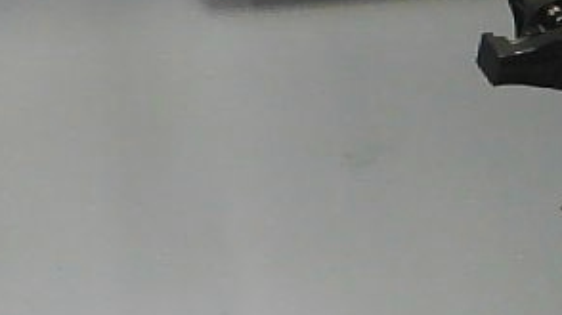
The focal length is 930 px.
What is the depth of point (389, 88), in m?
1.621
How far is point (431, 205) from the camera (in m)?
1.481
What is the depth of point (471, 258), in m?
1.428
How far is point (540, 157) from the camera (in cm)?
154.0
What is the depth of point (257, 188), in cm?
150.0
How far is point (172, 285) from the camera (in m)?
1.386
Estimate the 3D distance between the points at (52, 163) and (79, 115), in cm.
9.8
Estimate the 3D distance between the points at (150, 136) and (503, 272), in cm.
58.7
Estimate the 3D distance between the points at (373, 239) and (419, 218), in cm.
8.5
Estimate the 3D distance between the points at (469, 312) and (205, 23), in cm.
67.4
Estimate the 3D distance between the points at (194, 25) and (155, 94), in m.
0.178
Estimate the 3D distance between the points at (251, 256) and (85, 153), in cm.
32.6
